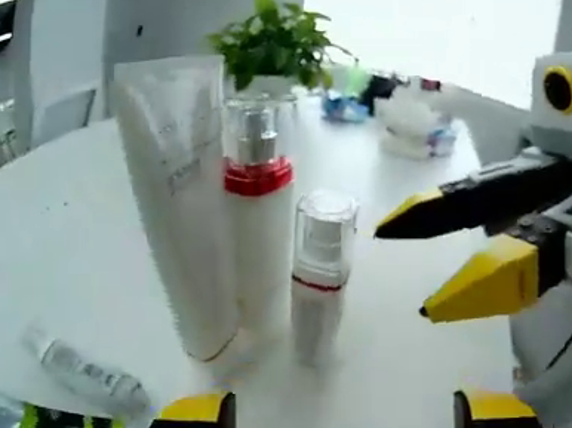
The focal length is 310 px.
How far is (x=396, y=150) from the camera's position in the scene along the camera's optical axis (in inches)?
25.86

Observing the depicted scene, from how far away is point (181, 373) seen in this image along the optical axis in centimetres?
19.1

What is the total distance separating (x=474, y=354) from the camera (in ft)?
0.669

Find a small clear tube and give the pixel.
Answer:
[85,369]

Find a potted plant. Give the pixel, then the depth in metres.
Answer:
(274, 45), 0.733 metres

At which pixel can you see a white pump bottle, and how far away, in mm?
(258, 215), 165 mm

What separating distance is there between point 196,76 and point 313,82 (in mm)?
791

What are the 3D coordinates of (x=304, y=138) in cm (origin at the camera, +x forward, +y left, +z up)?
(71.2, -3.9, 17.5)

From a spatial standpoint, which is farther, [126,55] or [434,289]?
[126,55]

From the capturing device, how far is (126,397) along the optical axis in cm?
15.0

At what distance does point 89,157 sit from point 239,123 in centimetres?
62.1

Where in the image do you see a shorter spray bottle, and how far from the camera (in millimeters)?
(320, 274), 154 millimeters

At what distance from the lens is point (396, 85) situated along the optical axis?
1.055m

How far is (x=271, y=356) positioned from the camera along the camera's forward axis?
210mm

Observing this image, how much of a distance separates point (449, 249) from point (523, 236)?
10.31 inches

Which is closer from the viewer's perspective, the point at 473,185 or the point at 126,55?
the point at 473,185

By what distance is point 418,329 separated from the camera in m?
0.232

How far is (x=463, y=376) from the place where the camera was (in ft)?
0.611

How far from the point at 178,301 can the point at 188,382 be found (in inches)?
3.28

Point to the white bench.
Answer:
(8,282)

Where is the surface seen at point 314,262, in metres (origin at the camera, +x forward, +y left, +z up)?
(0.152, -0.014, -0.024)

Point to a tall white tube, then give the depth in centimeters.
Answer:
[180, 200], 12.3 centimeters

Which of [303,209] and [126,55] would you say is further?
[126,55]
